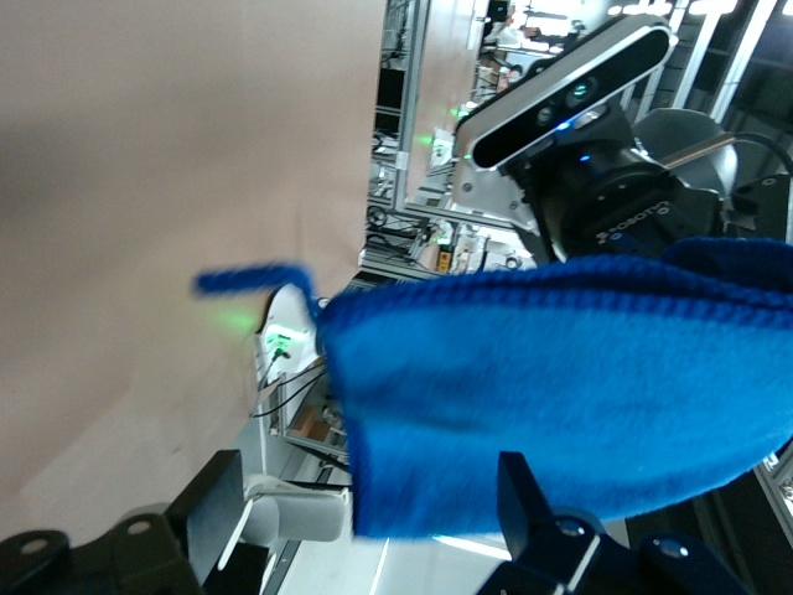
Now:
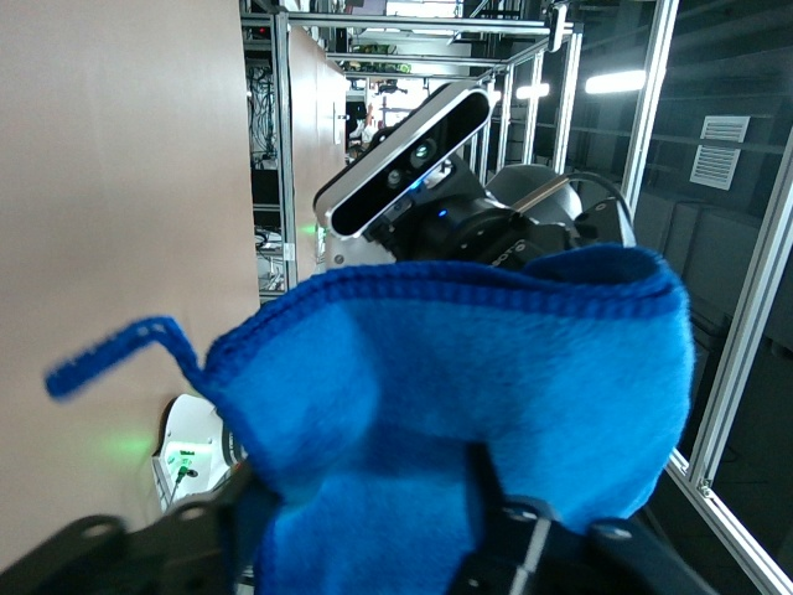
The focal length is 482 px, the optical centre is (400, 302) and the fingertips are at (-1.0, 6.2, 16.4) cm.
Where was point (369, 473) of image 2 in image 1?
[461, 429]
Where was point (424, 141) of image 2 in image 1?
[585, 80]
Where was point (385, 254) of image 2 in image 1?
[516, 191]
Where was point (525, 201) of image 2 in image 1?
[678, 156]
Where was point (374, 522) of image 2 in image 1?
[462, 462]
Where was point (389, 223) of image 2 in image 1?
[526, 160]
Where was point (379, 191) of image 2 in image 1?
[526, 127]
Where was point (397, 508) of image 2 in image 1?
[484, 455]
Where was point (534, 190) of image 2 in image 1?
[691, 145]
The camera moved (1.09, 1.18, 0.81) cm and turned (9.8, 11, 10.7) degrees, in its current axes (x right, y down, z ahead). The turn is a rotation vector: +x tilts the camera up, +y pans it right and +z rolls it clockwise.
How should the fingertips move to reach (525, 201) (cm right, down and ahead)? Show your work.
Same point in image 1: (678, 156)
Lens distortion: small, but the point shifts too little to triangulate reliably
Depth by eye ≈ 32.8 cm
Right of the camera = (x − centre x) × depth / focal length = (525 − 400) × 32.8 / 482 = 8.5 cm
Down from the camera = (y − centre y) × depth / focal length = (201 − 302) × 32.8 / 482 = -6.9 cm
Offset = (right, down, depth) − fingertips = (8.5, -6.9, 32.8) − (-1.0, 6.2, 16.4) = (9.5, -13.1, 16.4) cm
Between the fingers? no
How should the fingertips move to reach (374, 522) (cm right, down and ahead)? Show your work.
Same point in image 1: (462, 462)
Lens distortion: small
With the camera's turn undone = (462, 462) rotated by (-9.8, -11, -10.7) degrees = (409, 550)
Shift in x = 409 − 374 = 35 px
Pixels from centre = 409 − 400 = 9 px
Depth = (focal length × move right − pixels from centre × move ahead) / shift = (482 × 1.09 − 9 × 0.81) / 35 = (525.38 − 7.29) / 35 = 518.09 / 35 = 14.8 cm
Right of the camera = (x − centre x) × depth / focal length = (374 − 400) × 14.8 / 482 = -0.8 cm
Down from the camera = (y − centre y) × depth / focal length = (522 − 302) × 14.8 / 482 = 6.8 cm
Offset = (right, down, depth) − fingertips = (-0.8, 6.8, 14.8) − (-1.0, 6.2, 16.4) = (0.2, 0.6, -1.6) cm
Between the fingers? yes
